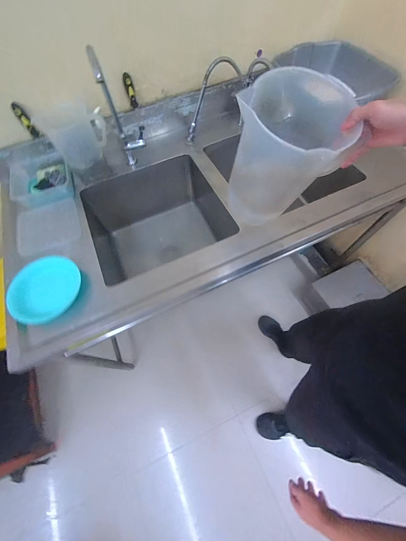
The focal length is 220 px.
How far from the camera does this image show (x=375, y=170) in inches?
29.95

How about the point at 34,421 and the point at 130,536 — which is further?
the point at 34,421

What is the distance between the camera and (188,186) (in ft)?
3.411

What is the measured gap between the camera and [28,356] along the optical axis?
54.3 centimetres

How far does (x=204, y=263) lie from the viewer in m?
0.658

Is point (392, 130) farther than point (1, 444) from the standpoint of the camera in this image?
No

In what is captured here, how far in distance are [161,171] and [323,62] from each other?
0.851m

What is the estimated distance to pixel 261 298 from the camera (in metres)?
1.529

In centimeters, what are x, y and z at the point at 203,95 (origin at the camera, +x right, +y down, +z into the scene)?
(0.2, -69.6, 87.4)

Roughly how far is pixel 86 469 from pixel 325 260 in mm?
1947

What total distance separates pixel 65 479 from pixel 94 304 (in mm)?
1348

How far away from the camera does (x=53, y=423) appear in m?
1.346

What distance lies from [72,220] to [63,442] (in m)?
1.433

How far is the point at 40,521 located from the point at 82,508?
0.653 ft

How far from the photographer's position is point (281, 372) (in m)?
1.324

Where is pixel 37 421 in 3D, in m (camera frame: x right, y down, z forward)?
(-0.965, 0.884, 1.283)

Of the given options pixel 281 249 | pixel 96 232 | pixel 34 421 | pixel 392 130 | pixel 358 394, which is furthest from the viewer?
pixel 34 421

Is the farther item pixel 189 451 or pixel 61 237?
pixel 189 451

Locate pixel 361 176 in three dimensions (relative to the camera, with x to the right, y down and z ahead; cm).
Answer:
(56.2, -33.3, 78.1)

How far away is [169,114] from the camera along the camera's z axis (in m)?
0.894

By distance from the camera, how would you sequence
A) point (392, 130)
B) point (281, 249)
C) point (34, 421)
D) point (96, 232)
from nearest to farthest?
point (392, 130) < point (281, 249) < point (96, 232) < point (34, 421)

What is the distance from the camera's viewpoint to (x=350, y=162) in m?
0.470

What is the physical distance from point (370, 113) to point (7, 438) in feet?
6.219
